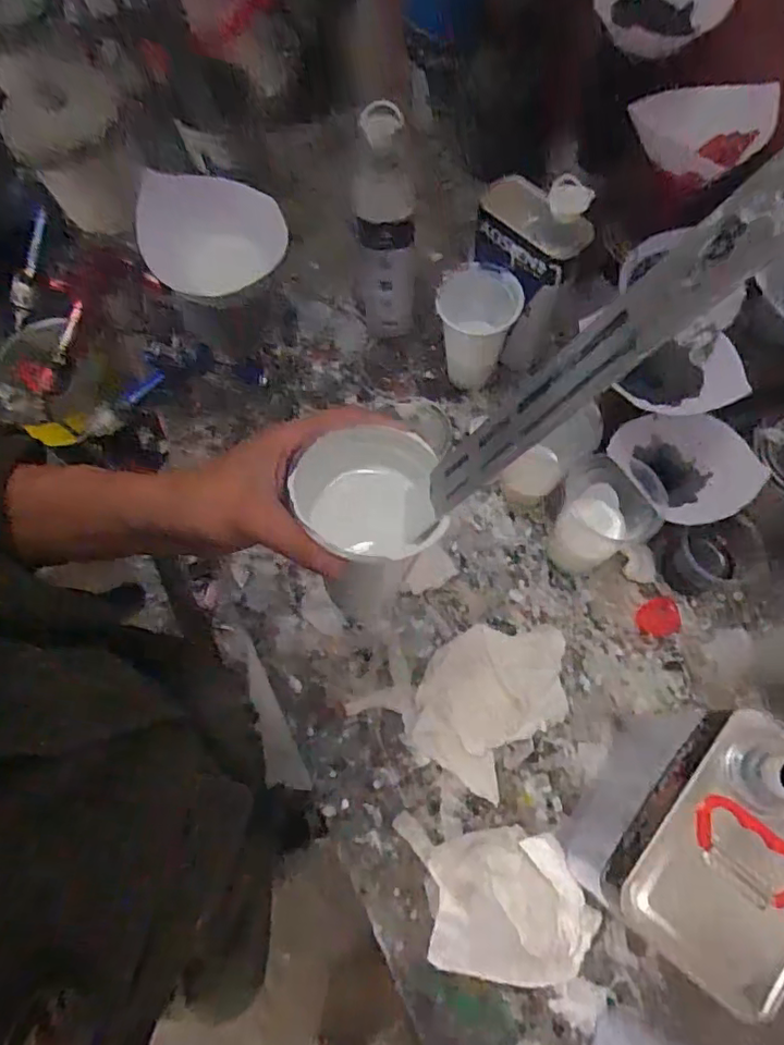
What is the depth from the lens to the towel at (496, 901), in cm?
53.6
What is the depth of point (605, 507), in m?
0.575
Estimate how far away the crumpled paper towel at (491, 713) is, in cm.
59.7
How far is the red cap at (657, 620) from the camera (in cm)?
63.2
